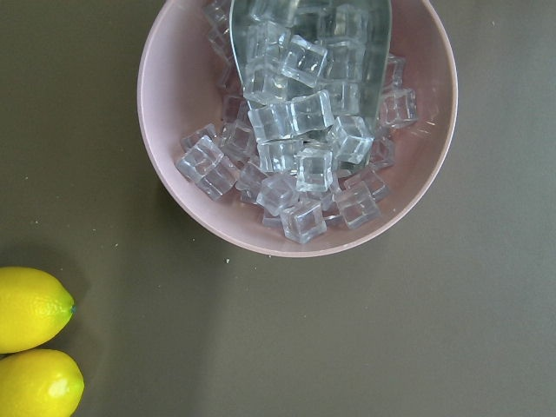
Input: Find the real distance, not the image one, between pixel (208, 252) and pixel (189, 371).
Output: 0.111 meters
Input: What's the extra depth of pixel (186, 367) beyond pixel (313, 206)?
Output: 0.087 meters
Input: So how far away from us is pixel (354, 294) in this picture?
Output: 0.360 meters
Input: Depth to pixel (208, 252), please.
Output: 0.360 meters
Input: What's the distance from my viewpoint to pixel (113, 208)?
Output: 0.358 meters
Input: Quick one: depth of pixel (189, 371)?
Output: 0.366 meters
